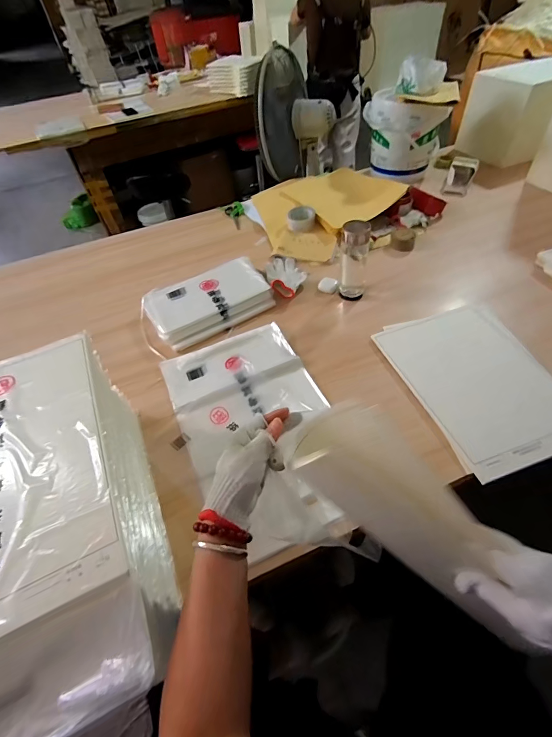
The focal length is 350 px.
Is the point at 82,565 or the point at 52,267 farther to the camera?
the point at 52,267

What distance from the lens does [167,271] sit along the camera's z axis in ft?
3.784

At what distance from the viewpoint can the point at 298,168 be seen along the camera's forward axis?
1514 mm

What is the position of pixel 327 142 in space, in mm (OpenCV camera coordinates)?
(350, -1532, 2399)

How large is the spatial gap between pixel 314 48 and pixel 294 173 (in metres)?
1.040

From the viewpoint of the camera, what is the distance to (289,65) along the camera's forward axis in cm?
130.3

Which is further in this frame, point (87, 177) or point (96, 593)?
point (87, 177)

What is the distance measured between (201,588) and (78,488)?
17.8 centimetres

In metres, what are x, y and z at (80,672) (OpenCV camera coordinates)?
(-0.175, 0.272, 0.317)

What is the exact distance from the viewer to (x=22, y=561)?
1.143ft

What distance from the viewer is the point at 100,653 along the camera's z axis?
1.045 feet

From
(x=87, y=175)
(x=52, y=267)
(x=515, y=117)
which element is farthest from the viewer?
(x=87, y=175)

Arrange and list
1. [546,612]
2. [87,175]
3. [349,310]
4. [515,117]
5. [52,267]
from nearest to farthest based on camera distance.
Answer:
1. [546,612]
2. [349,310]
3. [52,267]
4. [515,117]
5. [87,175]

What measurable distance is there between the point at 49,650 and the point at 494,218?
1.288m

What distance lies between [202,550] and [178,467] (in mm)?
302

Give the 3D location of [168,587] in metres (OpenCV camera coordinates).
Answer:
(-0.153, 0.311, 0.503)

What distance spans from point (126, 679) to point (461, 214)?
1.315 m

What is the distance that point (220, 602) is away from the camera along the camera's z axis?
1.128 feet

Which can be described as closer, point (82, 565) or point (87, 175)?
point (82, 565)

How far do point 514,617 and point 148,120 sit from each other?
2778 millimetres

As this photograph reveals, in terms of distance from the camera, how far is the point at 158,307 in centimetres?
91.0

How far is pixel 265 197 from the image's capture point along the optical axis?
131.1 centimetres

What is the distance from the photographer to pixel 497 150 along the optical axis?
4.313 feet
